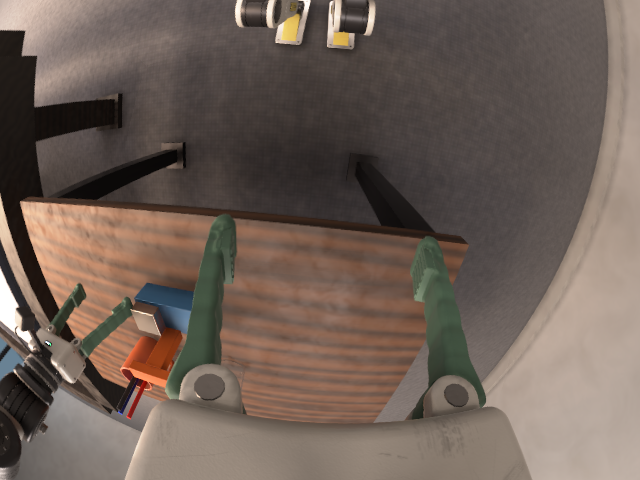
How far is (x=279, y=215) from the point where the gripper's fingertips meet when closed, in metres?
0.198

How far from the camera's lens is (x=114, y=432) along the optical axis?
2.882 metres

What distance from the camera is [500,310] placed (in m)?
1.469

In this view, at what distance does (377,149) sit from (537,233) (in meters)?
1.164

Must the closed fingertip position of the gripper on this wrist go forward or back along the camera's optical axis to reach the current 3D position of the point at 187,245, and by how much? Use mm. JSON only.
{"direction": "forward", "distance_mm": 177}

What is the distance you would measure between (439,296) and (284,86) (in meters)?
1.042

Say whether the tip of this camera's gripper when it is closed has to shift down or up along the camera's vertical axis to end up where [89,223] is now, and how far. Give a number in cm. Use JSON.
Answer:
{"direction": "up", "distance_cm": 3.4}

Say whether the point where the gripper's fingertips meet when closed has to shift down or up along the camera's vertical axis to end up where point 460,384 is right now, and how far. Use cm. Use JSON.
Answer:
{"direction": "down", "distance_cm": 4.5}

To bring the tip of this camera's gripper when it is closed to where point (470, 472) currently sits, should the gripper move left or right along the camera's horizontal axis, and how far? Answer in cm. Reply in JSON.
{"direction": "right", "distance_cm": 2.9}

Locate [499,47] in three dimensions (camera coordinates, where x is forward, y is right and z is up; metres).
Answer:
(0.757, 0.843, 0.904)

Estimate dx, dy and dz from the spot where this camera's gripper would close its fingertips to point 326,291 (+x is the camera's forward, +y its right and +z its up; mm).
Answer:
(212, 5, -75)

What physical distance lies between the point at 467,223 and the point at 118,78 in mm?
1935

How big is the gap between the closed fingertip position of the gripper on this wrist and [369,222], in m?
1.032

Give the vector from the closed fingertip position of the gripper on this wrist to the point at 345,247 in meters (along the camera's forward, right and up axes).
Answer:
(0.177, 0.030, -0.007)

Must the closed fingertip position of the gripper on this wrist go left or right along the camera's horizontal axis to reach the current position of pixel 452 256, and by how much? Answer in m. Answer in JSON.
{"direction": "right", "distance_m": 0.198}

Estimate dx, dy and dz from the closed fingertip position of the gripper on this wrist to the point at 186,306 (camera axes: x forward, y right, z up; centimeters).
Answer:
(18.2, -21.5, -10.1)

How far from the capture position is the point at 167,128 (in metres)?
0.967

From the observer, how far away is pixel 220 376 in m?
0.065

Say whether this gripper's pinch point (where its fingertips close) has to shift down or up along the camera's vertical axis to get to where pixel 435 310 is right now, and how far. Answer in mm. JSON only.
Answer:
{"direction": "down", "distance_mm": 31}

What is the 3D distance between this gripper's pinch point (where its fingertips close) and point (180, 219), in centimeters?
26.3
